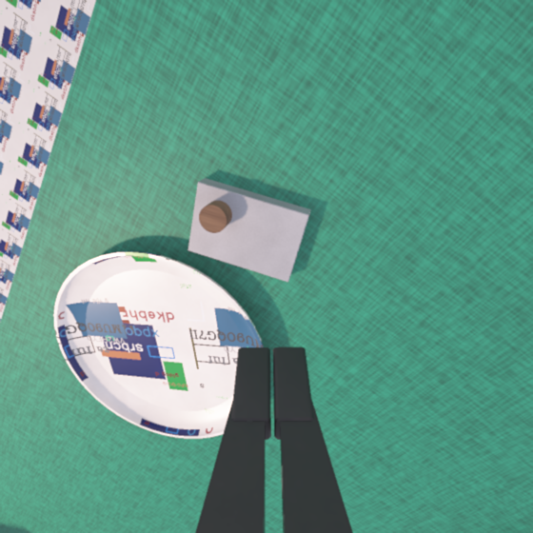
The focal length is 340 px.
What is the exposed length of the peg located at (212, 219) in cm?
1.3
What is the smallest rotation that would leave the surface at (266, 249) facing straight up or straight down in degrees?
0
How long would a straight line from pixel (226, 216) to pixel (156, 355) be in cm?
16.2
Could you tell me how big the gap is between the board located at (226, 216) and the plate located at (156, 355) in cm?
1.0
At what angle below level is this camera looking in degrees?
62
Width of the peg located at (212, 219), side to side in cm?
1.9
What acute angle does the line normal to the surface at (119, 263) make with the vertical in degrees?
28
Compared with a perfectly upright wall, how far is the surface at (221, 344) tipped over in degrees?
90
